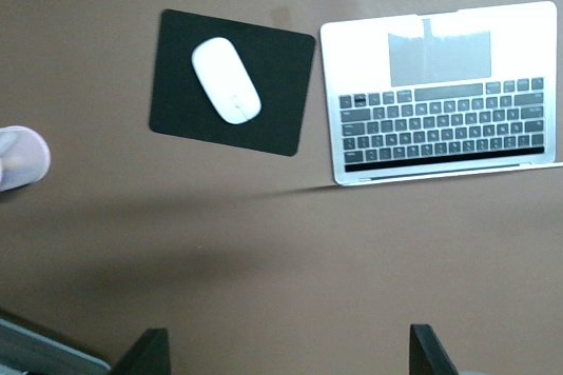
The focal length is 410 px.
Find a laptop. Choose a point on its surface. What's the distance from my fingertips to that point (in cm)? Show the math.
Where the fingertips would meet: pixel (291, 335), depth ≈ 16.4 cm
Laptop: pixel (437, 95), depth ≈ 53.8 cm
Ahead = object depth − fingertip depth = 53.8 − 16.4 = 37.4 cm
Right of the fingertips ≈ 16.8 cm
Down from the fingertips ≈ -17.6 cm
Total distance = √(ahead² + right² + down²) = √(37.4² + 16.8² + (-17.6)²) = 44.6 cm
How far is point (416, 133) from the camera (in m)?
0.55
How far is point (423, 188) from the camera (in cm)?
56.9
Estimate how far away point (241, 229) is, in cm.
58.2
